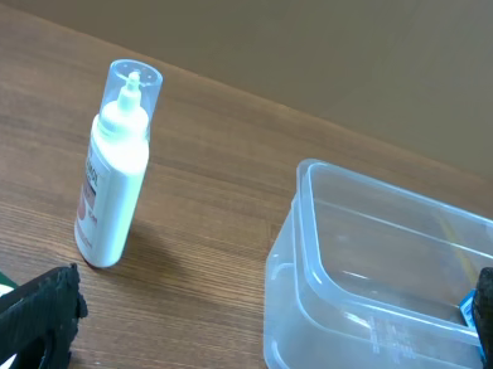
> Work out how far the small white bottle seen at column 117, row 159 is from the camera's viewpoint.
Somewhere near 235 millimeters.
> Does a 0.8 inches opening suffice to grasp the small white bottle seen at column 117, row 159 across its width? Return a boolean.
False
